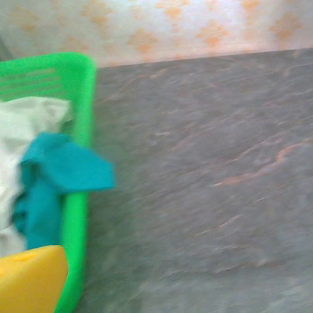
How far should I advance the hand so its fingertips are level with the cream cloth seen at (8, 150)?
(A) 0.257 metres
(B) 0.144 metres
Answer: (B) 0.144 metres
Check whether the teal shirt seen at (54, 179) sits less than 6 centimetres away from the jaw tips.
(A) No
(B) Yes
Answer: (A) No
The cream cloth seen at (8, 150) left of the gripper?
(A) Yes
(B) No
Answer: (A) Yes
